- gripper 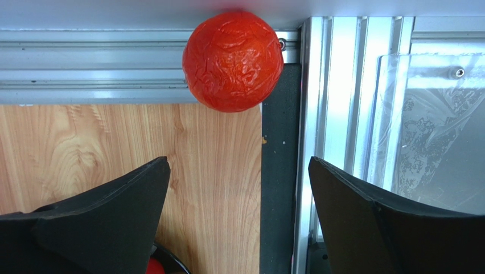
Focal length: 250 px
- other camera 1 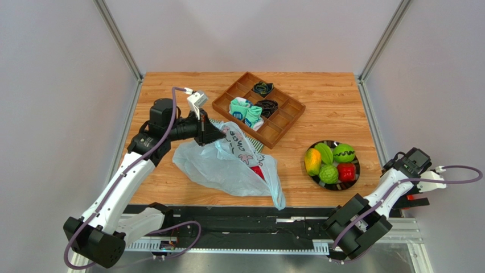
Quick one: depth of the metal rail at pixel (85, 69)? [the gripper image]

The image puts the metal rail at pixel (85, 69) at a depth of 23.5 centimeters.

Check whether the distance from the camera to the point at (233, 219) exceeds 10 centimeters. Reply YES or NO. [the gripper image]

YES

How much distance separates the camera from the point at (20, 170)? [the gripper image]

The point at (20, 170) has a depth from the camera of 23.2 centimeters.

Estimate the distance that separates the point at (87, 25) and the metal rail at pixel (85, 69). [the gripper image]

distance from the point at (87, 25) to the metal rail at pixel (85, 69) is roughly 4.0 centimeters

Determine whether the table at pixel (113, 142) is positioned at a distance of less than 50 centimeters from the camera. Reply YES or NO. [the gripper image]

YES

